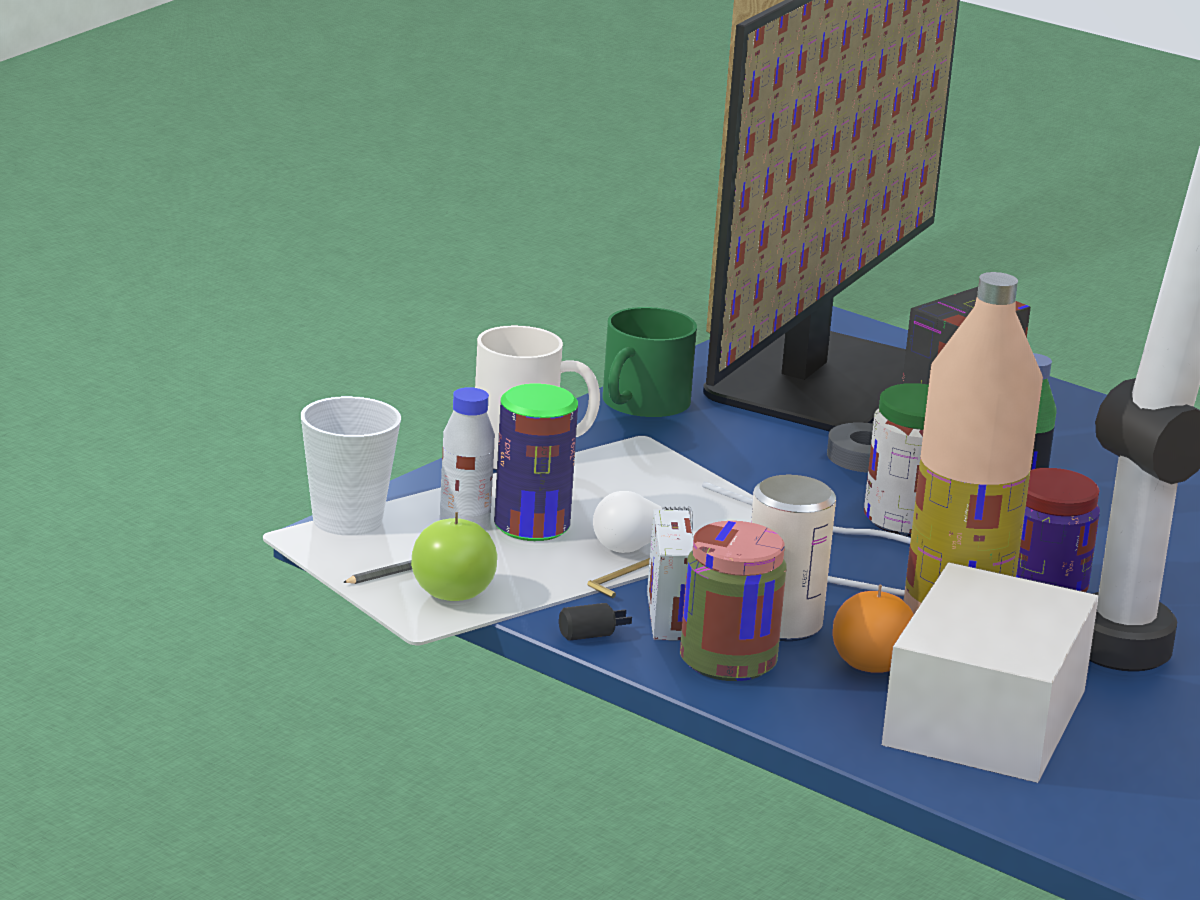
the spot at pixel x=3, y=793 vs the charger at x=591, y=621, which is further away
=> the spot at pixel x=3, y=793
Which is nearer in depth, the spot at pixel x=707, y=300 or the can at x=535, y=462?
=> the can at x=535, y=462
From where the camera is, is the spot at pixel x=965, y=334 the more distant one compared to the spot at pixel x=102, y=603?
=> no
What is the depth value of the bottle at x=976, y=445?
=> roughly 2.29 metres
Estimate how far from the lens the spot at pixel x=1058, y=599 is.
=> roughly 2.29 metres
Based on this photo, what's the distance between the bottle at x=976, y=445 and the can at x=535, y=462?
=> roughly 0.39 metres
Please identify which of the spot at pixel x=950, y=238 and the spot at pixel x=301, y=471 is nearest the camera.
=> the spot at pixel x=301, y=471
